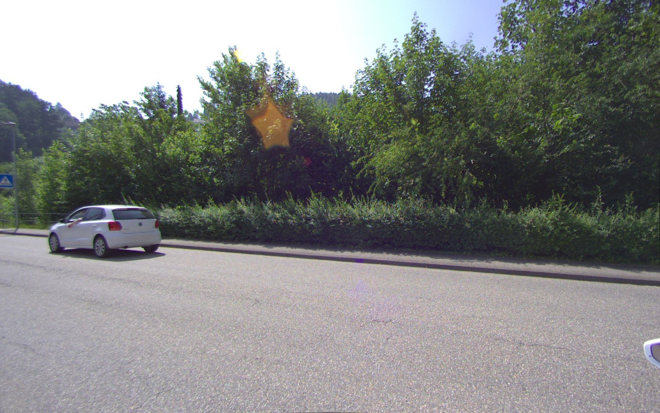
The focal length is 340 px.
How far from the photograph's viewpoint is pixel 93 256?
9.01m

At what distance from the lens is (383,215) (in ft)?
33.0

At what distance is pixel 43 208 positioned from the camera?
21390 millimetres

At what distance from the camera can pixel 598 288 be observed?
18.8 ft

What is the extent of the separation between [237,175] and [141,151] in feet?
22.2

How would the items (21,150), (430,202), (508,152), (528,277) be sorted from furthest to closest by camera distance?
(21,150) → (430,202) → (508,152) → (528,277)

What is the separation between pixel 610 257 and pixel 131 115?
69.3 feet

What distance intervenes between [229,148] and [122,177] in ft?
36.6

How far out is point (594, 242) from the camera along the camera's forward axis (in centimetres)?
772

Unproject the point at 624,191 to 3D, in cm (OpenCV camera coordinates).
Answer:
(766, -43, 889)

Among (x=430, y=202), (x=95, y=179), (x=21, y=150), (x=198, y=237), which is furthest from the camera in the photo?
(x=21, y=150)

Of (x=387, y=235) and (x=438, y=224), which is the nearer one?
(x=438, y=224)

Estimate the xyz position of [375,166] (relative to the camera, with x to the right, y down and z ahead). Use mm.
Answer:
(1278, -1232, 10096)

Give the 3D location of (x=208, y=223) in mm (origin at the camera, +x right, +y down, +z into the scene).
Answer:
(-4775, 525, 13029)

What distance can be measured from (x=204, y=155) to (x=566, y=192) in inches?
590

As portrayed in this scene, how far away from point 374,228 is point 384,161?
1916mm

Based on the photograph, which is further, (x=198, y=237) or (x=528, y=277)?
(x=198, y=237)

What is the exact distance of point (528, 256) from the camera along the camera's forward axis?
8238mm

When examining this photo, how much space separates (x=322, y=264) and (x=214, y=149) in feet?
33.6

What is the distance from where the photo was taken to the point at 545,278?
6519mm

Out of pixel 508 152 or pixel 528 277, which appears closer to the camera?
pixel 528 277

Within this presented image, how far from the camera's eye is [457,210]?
958cm

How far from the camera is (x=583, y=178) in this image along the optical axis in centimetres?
1002
